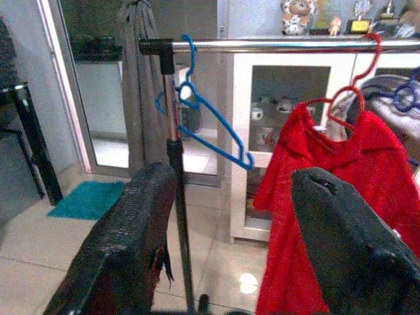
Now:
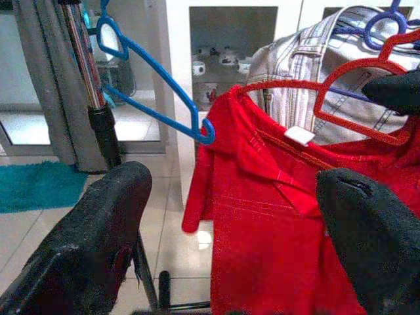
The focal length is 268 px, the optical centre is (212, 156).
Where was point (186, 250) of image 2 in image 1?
[227, 279]
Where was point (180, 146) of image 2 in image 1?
[234, 182]
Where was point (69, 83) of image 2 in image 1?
[150, 119]
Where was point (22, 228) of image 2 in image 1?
hidden
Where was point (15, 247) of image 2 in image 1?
hidden
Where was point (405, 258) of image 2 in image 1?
on the gripper
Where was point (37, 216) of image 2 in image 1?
hidden
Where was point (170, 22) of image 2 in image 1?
[237, 76]
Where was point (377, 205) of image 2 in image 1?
on the gripper
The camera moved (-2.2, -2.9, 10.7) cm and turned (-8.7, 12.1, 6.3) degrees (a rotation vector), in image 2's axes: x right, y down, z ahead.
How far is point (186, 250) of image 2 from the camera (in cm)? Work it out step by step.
Same point in image 1: (227, 279)
Lens distortion: small
Without the rotation = (227, 279) rotated by (8.7, -12.1, -6.3) degrees = (181, 234)
Shift in y = 234 − 250 = -16 px
Pixels from centre = 234 − 156 = 78 px
Depth = (focal length × move down − pixels from centre × move ahead) / shift = (268 × (-2.9) − 78 × 10.7) / (-16) = (-777.2 − 834.6) / (-16) = -1611.8 / (-16) = 100.7 cm
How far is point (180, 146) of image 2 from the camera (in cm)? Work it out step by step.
Same point in image 1: (234, 182)
Lens distortion: small
Without the rotation = (234, 182) rotated by (8.7, -12.1, -6.3) degrees = (178, 142)
Shift in y = 142 − 146 = -4 px, too small to triangulate
Depth by eye ≈ 93.9 cm
